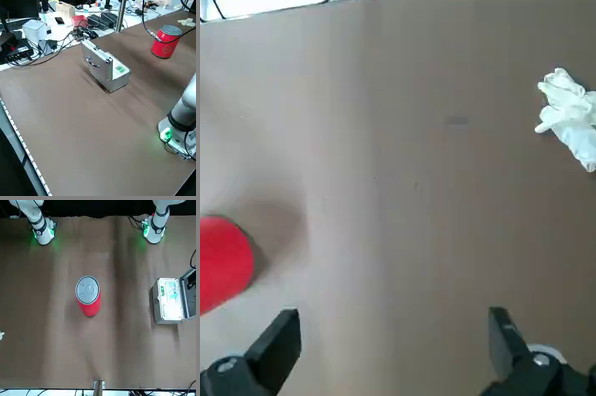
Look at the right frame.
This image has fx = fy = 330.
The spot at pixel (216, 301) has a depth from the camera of 61.7 centimeters.
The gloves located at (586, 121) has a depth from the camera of 58.7 centimeters.
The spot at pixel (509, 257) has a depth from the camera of 63.9 centimeters.
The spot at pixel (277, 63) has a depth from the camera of 67.4 centimeters.
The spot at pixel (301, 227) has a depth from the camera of 69.4 centimeters.
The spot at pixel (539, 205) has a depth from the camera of 62.4 centimeters.
